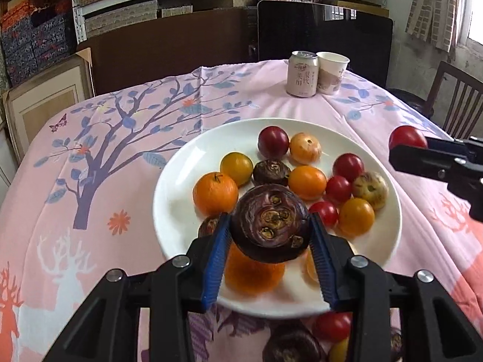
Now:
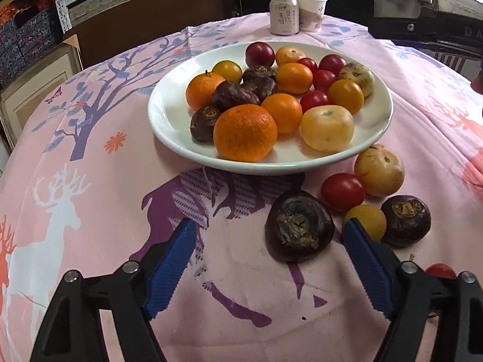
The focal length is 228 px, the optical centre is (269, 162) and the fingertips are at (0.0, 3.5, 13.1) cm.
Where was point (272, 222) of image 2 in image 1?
[269, 352]
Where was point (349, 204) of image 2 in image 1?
[338, 338]
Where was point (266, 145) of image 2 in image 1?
[270, 285]
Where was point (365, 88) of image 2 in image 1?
[378, 204]
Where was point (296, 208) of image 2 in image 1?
[290, 344]
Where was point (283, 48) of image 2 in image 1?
[299, 136]
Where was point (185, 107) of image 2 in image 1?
[192, 205]
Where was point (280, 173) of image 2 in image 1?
[279, 318]
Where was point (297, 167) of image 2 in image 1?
[294, 315]
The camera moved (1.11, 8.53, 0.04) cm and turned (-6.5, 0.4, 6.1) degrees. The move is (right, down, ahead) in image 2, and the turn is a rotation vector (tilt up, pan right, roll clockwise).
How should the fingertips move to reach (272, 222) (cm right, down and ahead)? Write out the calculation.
In image 1: (269, 352)
Lens distortion: too large to triangulate
Estimated depth ≈ 13.6 cm
Right of the camera = (x - centre x) × depth / focal length = (272 - 269) × 13.6 / 228 = 0.2 cm
Down from the camera = (y - centre y) × depth / focal length = (222 - 162) × 13.6 / 228 = 3.6 cm
Offset = (right, down, depth) - fingertips = (0.2, 3.6, 13.6) - (0.0, 3.5, 13.1) = (0.2, 0.1, 0.5) cm
Between the fingers? yes
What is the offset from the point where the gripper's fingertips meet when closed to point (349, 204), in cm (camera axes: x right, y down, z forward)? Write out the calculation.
In image 1: (338, 338)
Lens distortion: too large to triangulate
Estimated depth ≈ 14.6 cm
Right of the camera ≈ 5.5 cm
Down from the camera ≈ 2.8 cm
Offset = (right, down, depth) - fingertips = (5.5, 2.8, 14.6) - (0.0, 3.5, 13.1) = (5.5, -0.7, 1.5) cm
Between the fingers? no
